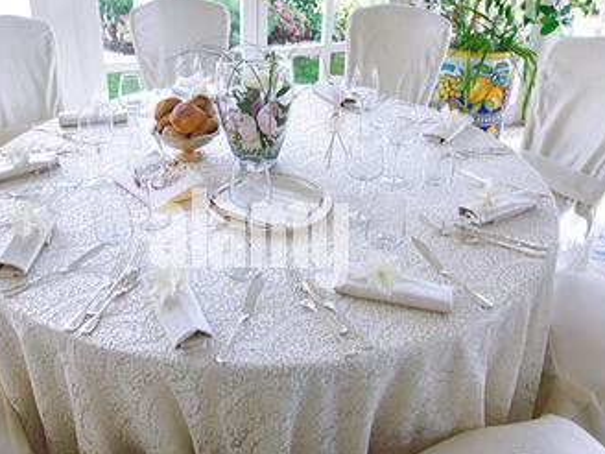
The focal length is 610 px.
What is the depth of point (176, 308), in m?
1.024
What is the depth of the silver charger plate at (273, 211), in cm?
135.9
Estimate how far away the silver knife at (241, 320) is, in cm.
106.7
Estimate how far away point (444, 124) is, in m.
1.711
